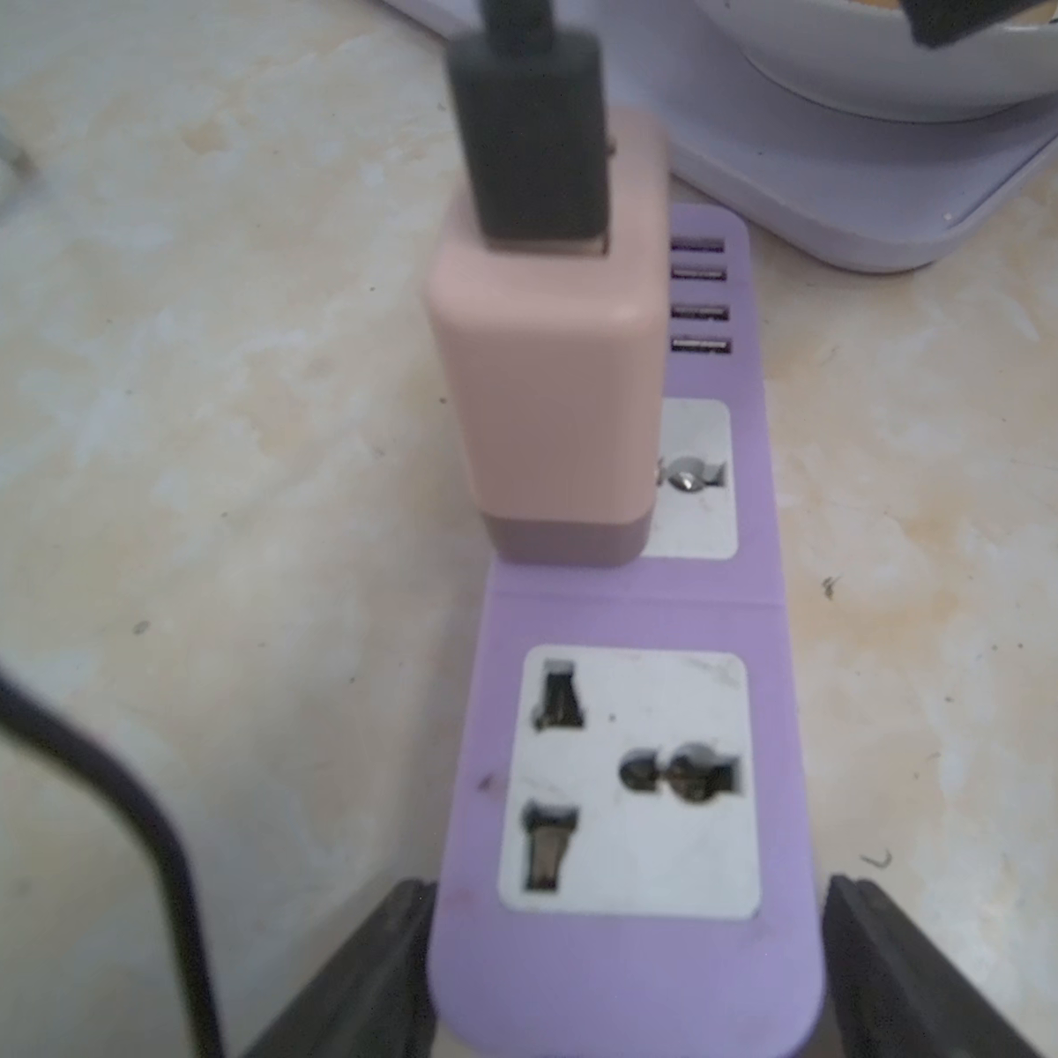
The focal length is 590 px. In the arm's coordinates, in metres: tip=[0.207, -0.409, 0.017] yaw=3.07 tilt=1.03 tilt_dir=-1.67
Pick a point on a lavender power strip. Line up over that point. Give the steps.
Lavender power strip: at (599, 982)
Going straight down, the gripper lands at: (606, 877)
Gap right in the image ≈ -0.001 m
Gap up in the image ≈ -0.011 m
Image right, in the arm's axes = (cos(yaw), sin(yaw)) = (cos(3.07), sin(3.07)) = (-0.997, 0.072)
Image up, in the arm's axes = (-sin(yaw), cos(yaw)) = (-0.072, -0.997)
Move = gap right · image right + gap up · image up = -0.001 · (-0.997, 0.072) + (-0.011) · (-0.072, -0.997) = (0.002, 0.011) m
Goal = tip + move = (0.207, -0.409) + (0.002, 0.011) = (0.209, -0.398) m
Length of the move = √(0.002² + 0.011²) = 0.011 m
Lined up already (within 0.02 m)? 0.011 < 0.02, so yes
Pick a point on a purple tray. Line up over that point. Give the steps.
Purple tray: at (875, 192)
Going straight down, the gripper lands at: (606, 877)
Gap right in the image ≈ 0.087 m
Gap up in the image ≈ 0.183 m
Image right, in the arm's axes = (cos(yaw), sin(yaw)) = (cos(3.07), sin(3.07)) = (-0.997, 0.072)
Image up, in the arm's axes = (-sin(yaw), cos(yaw)) = (-0.072, -0.997)
Move = gap right · image right + gap up · image up = 0.087 · (-0.997, 0.072) + 0.183 · (-0.072, -0.997) = (-0.100, -0.176) m
Goal = tip + move = (0.207, -0.409) + (-0.100, -0.176) = (0.107, -0.585) m
Length of the move = √((-0.100)² + (-0.176)²) = 0.202 m
Lined up already (within 0.02 m)? 0.202 ≥ 0.02, so no
